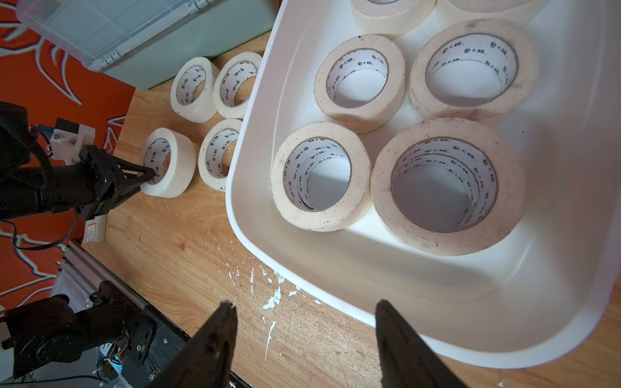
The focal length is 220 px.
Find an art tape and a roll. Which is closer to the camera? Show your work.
Art tape: pixel (167, 144), depth ≈ 41.4 cm
Roll: pixel (453, 144), depth ≈ 20.4 cm
Depths: 20.4 < 41.4
Answer: roll
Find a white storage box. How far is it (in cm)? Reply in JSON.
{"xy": [503, 306], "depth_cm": 19.3}
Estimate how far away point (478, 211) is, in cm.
19.9
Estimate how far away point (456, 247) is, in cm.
18.1
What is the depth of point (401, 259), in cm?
25.9
